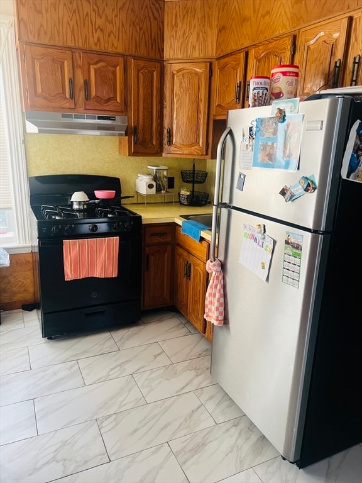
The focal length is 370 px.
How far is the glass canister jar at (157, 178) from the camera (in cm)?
343.4
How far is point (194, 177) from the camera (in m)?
3.484
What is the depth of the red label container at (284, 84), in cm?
168.6
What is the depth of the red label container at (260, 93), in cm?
178.5
